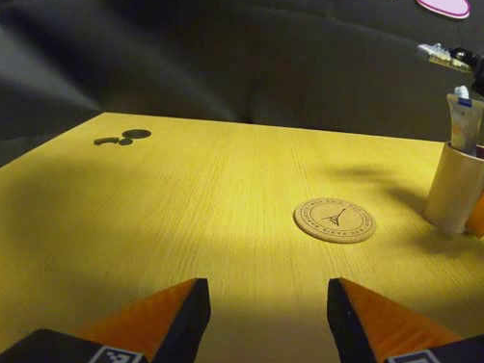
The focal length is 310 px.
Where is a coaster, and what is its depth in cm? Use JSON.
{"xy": [335, 220], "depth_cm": 31.8}
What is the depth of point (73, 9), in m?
0.468
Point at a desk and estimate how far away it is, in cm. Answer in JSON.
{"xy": [160, 218], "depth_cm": 28.9}
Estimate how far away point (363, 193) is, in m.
0.392
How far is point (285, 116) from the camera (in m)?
0.685
